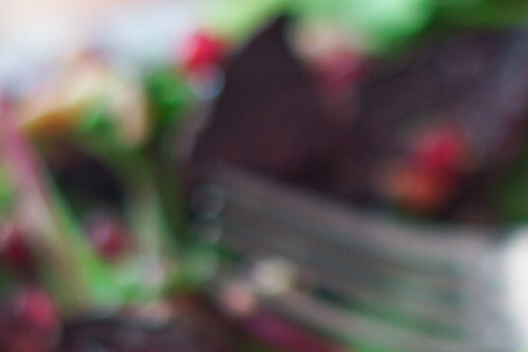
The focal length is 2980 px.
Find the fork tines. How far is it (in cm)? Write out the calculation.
Pixel: (363, 270)
Edge pixels: (207, 210), (506, 328)
Apparent size = √((506 - 207)² + (328 - 210)²) = 321 px
True size ≈ 4.8 cm
Distance = focal length × true size / apparent size = 2980 × 4.8 / 321 = 44.6 cm
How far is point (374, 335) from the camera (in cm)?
43.9
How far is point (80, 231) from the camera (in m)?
0.452
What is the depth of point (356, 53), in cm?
48.7
